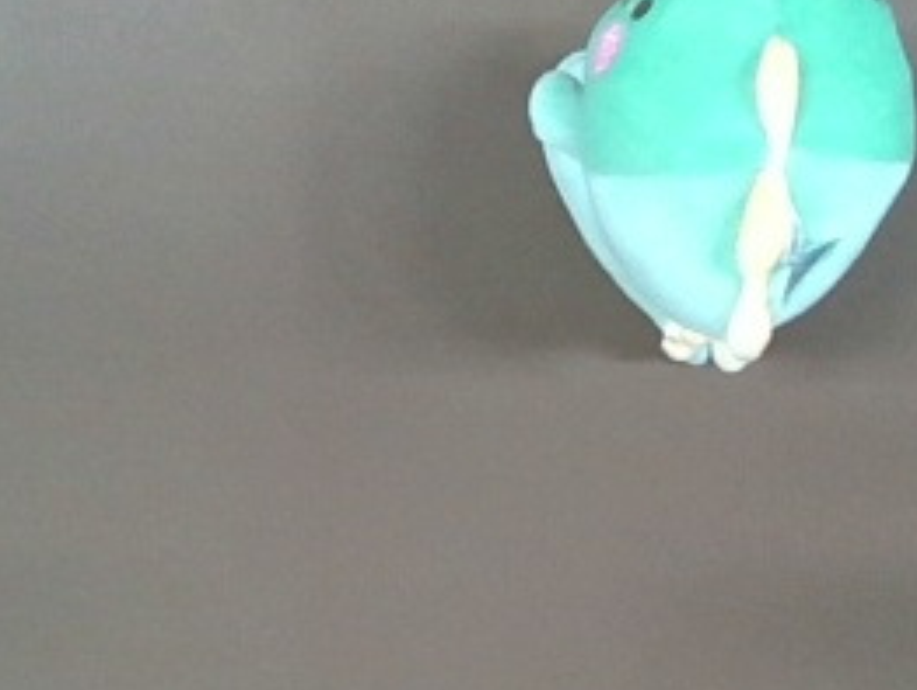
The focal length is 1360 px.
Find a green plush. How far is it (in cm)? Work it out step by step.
Pixel: (729, 127)
Edge pixels: (613, 7), (856, 259)
Apparent size = √((856 − 613)² + (259 − 7)²) = 350 px
True size ≈ 10.8 cm
Depth = focal length × true size ÷ apparent size = 1360 × 10.8 ÷ 350 = 42.0 cm
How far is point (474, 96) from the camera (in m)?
0.564
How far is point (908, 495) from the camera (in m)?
0.594
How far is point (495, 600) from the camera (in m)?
0.607
